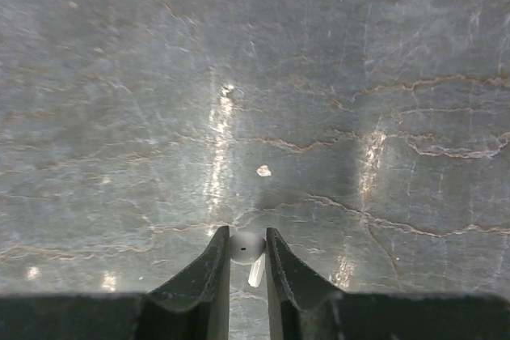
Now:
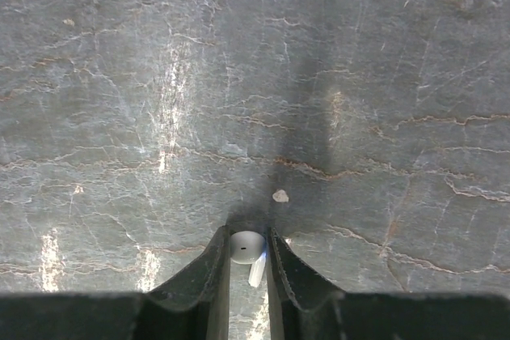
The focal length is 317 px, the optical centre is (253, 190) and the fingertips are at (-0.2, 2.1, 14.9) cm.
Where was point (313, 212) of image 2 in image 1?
[293, 183]
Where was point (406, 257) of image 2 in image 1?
[386, 222]
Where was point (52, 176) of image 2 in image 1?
[87, 171]
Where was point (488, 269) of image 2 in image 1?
[470, 229]
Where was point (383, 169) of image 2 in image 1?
[348, 138]
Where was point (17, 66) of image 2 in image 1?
[65, 87]
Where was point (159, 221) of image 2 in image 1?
[168, 202]
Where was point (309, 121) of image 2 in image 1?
[279, 103]
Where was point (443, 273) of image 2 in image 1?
[425, 236]
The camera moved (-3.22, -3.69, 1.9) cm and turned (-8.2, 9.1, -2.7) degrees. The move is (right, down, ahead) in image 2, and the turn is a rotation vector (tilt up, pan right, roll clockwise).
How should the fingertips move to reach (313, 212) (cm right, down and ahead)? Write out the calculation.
In image 1: (293, 183)
Lens distortion: small
With the camera's turn undone = (293, 183) rotated by (8.2, -9.1, 2.7) degrees = (244, 138)
Disparity in y = 138 - 212 = -74 px
Pixels from centre = 138 - 190 = -52 px
Depth = (focal length × move down - pixels from centre × move ahead) / disparity = (317 × (-3.69) - (-52) × 1.9) / (-74) = (-1169.73 - (-98.8)) / (-74) = -1070.93 / (-74) = 14.5 cm
Right of the camera = (x - centre x) × depth / focal length = (313 - 253) × 14.5 / 317 = 2.7 cm
Down from the camera = (y - centre y) × depth / focal length = (212 - 190) × 14.5 / 317 = 1.0 cm
From the fingertips = (right, down, depth) - fingertips = (2.7, 1.0, 14.5) - (-0.2, 2.1, 14.9) = (2.9, -1.1, -0.4) cm
Between the fingers? maybe
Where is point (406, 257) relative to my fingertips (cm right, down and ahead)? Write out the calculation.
In image 1: (386, 222)
Lens distortion: small
With the camera's turn undone = (386, 222) rotated by (8.2, -9.1, 2.7) degrees = (329, 181)
Disparity in x = 329 - 406 = -77 px
Pixels from centre = 329 - 253 = 76 px
Depth = (focal length × move right - pixels from centre × move ahead) / disparity = (317 × (-3.22) - 76 × 1.9) / (-77) = (-1020.74 - 144.4) / (-77) = -1165.14 / (-77) = 15.1 cm
Right of the camera ≈ 7.4 cm
Down from the camera ≈ 3.3 cm
From the fingertips = (right, down, depth) - fingertips = (7.4, 3.3, 15.1) - (-0.2, 2.1, 14.9) = (7.6, 1.2, 0.2) cm
Between the fingers? no
